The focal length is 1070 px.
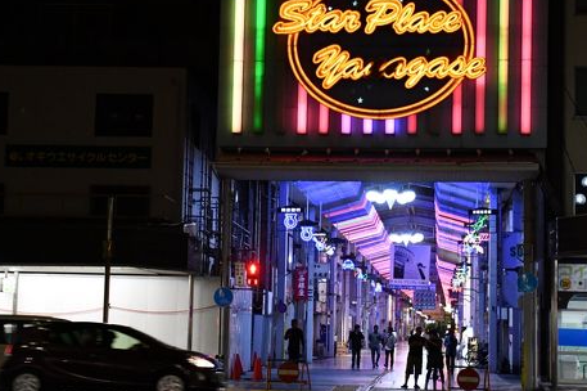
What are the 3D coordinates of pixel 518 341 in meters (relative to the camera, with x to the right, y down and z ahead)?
(8.56, 5.55, 40.51)

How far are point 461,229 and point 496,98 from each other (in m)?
24.0

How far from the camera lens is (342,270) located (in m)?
67.6

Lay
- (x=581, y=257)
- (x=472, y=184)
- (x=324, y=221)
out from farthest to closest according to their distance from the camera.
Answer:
(x=324, y=221), (x=472, y=184), (x=581, y=257)

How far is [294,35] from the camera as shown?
1291 inches

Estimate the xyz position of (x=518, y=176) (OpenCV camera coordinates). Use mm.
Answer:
(6710, -556, 31760)

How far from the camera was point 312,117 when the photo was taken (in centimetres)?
3260

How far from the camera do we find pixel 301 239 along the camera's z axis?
50.4m

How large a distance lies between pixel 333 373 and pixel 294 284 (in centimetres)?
876

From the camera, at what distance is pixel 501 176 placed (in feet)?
105

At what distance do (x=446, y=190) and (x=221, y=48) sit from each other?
14979 millimetres

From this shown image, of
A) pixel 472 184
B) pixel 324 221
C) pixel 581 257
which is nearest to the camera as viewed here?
pixel 581 257

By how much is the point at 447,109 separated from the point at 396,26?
2972 mm

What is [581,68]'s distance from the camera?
32755 millimetres

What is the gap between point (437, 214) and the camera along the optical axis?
53.3 m

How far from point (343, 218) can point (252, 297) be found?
1695 centimetres

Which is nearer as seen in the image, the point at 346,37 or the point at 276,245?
the point at 346,37

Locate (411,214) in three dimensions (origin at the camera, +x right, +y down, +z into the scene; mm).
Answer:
(7291, 1149, 65780)

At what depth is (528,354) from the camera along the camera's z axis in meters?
30.8

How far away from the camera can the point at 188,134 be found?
36.1 metres

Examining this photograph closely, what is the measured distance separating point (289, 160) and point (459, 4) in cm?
703

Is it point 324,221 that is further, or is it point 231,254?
point 324,221

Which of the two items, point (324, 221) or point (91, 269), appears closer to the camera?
point (91, 269)
